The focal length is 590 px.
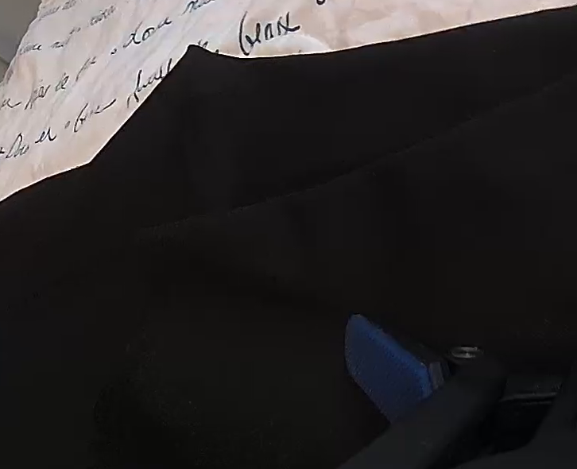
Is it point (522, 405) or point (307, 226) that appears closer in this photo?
point (522, 405)

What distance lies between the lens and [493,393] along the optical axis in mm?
90

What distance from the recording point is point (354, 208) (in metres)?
0.17

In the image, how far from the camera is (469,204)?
0.15 metres

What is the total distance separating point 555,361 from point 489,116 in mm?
66

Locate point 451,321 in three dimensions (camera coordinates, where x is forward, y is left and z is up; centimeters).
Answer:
(14.6, -4.1, -2.2)

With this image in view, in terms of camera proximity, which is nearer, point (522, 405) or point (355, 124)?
point (522, 405)

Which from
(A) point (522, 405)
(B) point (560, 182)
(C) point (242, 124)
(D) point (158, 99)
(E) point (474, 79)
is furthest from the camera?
(D) point (158, 99)

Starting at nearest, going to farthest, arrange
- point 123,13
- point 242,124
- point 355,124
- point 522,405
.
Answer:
point 522,405 → point 355,124 → point 242,124 → point 123,13

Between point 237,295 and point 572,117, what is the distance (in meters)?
0.10

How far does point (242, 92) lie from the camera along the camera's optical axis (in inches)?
8.91

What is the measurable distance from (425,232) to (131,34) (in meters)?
0.31

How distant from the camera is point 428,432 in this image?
3.05 inches

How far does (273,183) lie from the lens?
0.20m

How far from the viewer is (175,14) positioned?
1.176 feet

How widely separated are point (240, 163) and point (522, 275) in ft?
0.37

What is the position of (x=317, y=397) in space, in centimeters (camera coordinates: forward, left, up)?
(13.0, -0.7, -3.6)

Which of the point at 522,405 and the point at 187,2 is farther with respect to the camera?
the point at 187,2

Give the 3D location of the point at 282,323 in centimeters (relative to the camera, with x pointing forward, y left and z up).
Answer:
(14.9, 0.1, -2.2)

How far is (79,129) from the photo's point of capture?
364 mm

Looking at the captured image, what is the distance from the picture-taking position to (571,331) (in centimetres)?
12.4

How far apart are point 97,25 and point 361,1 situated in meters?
0.30

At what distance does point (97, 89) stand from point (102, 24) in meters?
0.10
